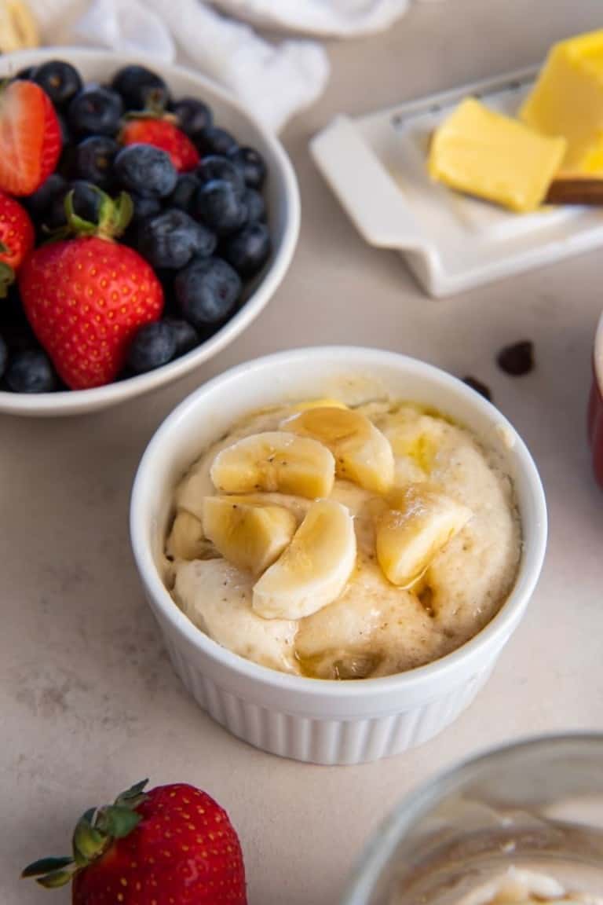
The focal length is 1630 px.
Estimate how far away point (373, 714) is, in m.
0.343
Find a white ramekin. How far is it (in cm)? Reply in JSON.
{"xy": [297, 697], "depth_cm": 33.7}
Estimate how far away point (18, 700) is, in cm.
37.8
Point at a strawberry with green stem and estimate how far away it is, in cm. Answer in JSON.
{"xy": [89, 294], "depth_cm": 38.6}
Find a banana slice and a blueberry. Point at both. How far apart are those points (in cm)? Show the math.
Banana slice: pixel (275, 466), depth: about 35.6 cm
Blueberry: pixel (173, 239), depth: about 39.7 cm
Gap across the image: about 6.0 cm
Depth gap = 39.7 - 35.6 = 4.1 cm
Distance = sqrt(gap across the image^2 + depth gap^2) = sqrt(6.0^2 + 4.1^2) = 7.3 cm
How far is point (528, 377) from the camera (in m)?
0.438
